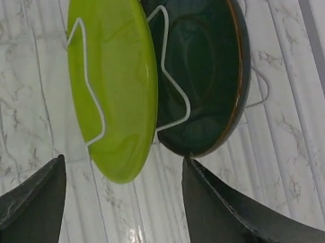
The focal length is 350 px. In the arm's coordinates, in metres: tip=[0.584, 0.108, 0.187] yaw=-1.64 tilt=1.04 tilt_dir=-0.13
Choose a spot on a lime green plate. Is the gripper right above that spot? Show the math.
Lime green plate: pixel (112, 73)
Where the gripper would land: (110, 171)
Offset right in the picture ≈ 0.000 m
Offset up in the picture ≈ 0.059 m
Picture right, in the arm's axes = (cos(yaw), sin(yaw)) = (cos(-1.64), sin(-1.64)) = (-0.069, -0.998)
Picture up, in the arm's axes = (-sin(yaw), cos(yaw)) = (0.998, -0.069)
Move = offset right × picture right + offset up × picture up = 0.000 × (-0.069, -0.998) + 0.059 × (0.998, -0.069) = (0.059, -0.004) m
Goal = tip + move = (0.584, 0.108) + (0.059, -0.004) = (0.643, 0.104) m
Distance to move = √(0.059² + (-0.004)²) = 0.059 m
Lined up (within 0.02 m)? 0.059 ≥ 0.02, so no
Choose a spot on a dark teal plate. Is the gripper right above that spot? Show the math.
Dark teal plate: pixel (201, 64)
Where the gripper would land: (110, 171)
Offset right in the picture ≈ 0.058 m
Offset up in the picture ≈ 0.069 m
Picture right, in the arm's axes = (cos(yaw), sin(yaw)) = (cos(-1.64), sin(-1.64)) = (-0.069, -0.998)
Picture up, in the arm's axes = (-sin(yaw), cos(yaw)) = (0.998, -0.069)
Move = offset right × picture right + offset up × picture up = 0.058 × (-0.069, -0.998) + 0.069 × (0.998, -0.069) = (0.065, -0.063) m
Goal = tip + move = (0.584, 0.108) + (0.065, -0.063) = (0.649, 0.045) m
Distance to move = √(0.065² + (-0.063)²) = 0.091 m
Lined up (within 0.02 m)? 0.091 ≥ 0.02, so no
